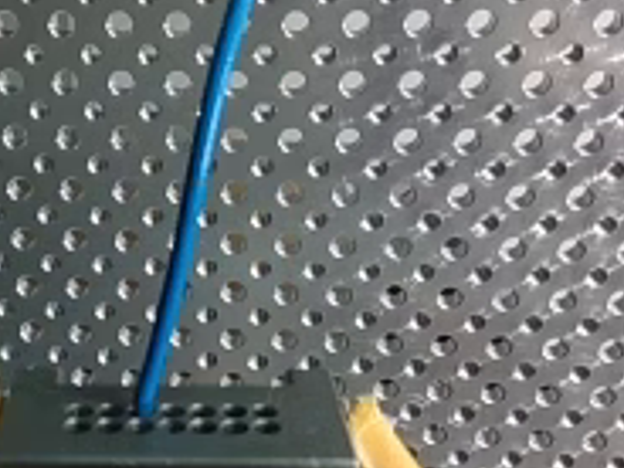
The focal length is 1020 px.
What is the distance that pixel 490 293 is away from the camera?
1.281ft

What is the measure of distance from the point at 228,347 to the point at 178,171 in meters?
0.075

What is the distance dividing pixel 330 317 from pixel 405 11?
115mm

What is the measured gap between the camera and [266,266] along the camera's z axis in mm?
383

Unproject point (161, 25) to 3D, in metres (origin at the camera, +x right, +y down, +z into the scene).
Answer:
(-0.051, -0.071, 0.348)

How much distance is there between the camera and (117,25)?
1.139ft

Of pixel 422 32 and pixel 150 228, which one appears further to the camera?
pixel 150 228

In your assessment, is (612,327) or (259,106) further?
(612,327)

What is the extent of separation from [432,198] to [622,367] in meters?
0.101

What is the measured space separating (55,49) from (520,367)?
0.210 metres

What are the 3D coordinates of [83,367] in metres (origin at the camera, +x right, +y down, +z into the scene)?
(-0.091, 0.053, 0.398)

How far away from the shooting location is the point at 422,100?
36.2cm

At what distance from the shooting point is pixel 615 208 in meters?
0.379

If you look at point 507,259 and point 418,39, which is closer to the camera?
point 418,39

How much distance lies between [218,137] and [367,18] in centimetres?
6.4

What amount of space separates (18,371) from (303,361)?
0.375ft

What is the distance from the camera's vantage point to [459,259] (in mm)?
385

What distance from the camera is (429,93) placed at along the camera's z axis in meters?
0.361

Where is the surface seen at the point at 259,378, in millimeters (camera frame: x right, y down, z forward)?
(-20, 57, 404)

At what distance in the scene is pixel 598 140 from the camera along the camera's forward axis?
37.0 cm

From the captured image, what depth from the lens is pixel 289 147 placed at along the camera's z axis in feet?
1.201
